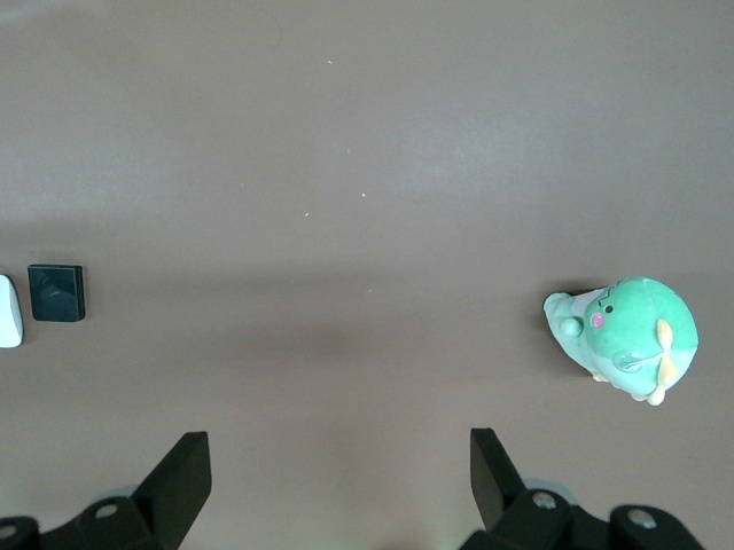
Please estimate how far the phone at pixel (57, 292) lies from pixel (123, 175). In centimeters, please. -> About 19.6 cm.
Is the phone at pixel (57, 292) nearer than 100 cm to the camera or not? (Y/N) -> Y.
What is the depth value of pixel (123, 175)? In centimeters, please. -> About 62.4 cm.
